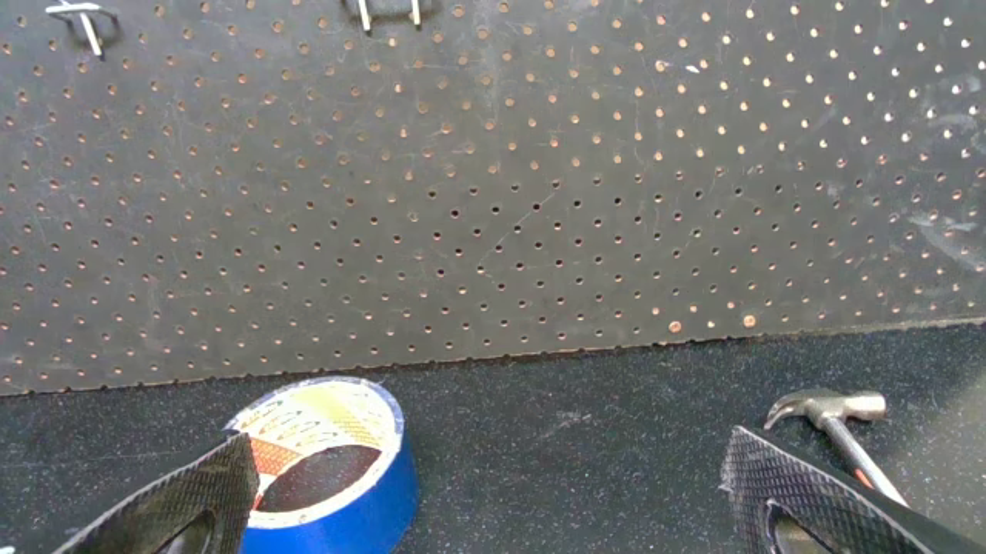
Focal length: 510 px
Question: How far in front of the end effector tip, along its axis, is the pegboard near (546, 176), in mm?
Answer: Roughly 232 mm ahead of the tips.

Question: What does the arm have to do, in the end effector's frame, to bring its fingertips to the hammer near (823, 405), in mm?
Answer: Move the gripper 181 mm right, 117 mm down and 141 mm forward.

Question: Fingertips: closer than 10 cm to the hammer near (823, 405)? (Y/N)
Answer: N.

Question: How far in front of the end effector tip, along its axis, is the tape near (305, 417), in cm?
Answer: Something like 12.9 cm.

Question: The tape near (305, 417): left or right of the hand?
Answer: Left, I think.

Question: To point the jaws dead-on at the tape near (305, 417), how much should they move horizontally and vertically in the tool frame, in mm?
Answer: The sideways and vertical offset from the gripper's axis to the tape near (305, 417) is 102 mm left and 119 mm down.

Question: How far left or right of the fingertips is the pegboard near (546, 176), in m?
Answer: That's 0.030 m right.

